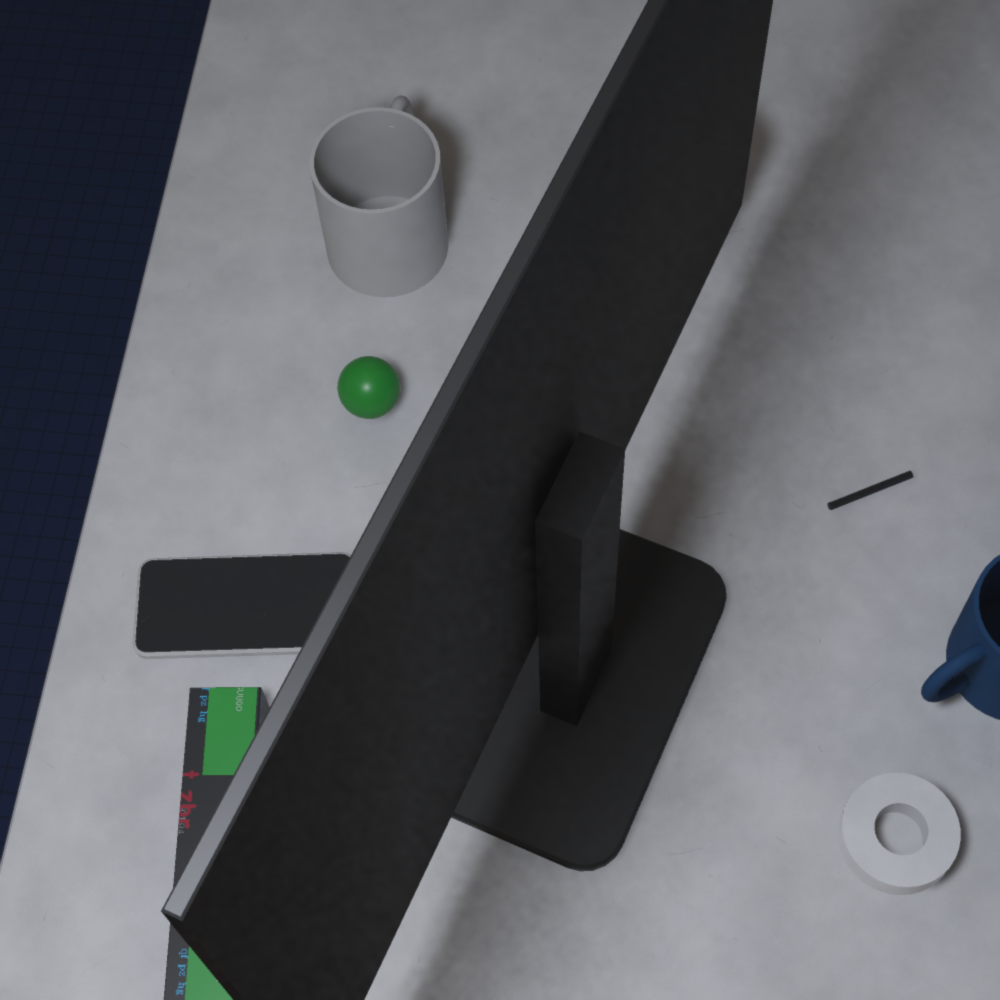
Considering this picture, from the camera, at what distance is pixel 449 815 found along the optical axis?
95.9 cm

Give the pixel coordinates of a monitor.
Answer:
(502, 561)

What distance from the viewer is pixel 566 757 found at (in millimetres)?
1102

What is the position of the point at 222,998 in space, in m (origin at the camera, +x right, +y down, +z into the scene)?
(-0.158, 0.283, 1.015)

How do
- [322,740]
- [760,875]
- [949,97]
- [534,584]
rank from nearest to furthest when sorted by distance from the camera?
[322,740] < [534,584] < [760,875] < [949,97]

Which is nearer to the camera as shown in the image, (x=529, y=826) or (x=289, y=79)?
(x=529, y=826)

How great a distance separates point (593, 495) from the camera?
880mm

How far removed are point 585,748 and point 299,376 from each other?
337 mm

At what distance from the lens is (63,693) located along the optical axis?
1.14 m

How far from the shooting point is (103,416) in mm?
1976

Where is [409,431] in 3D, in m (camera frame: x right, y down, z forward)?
(-0.062, -0.047, 1.220)

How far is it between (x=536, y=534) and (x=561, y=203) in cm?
23.2

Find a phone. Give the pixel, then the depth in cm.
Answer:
(231, 603), 115.7 cm

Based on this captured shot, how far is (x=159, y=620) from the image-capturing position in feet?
3.78

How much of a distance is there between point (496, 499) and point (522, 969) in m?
0.39

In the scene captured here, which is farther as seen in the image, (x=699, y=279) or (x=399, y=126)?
(x=399, y=126)

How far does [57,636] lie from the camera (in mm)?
1160

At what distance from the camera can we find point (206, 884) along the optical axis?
58.5 cm

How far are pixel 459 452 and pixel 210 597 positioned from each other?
19.95 inches
